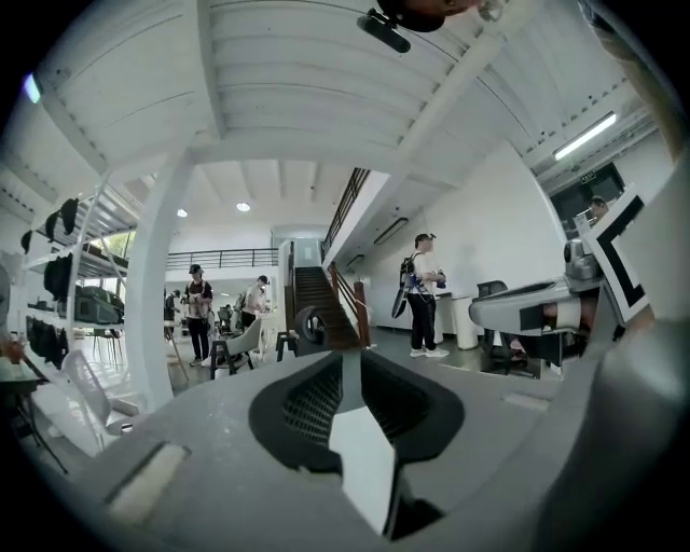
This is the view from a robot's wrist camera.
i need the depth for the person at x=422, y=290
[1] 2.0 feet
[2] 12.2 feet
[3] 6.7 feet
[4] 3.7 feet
[3]
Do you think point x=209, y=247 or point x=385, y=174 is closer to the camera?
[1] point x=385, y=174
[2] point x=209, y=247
[1]
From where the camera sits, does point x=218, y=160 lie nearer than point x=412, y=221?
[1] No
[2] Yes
[2]
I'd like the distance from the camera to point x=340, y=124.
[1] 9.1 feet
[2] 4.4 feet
[2]
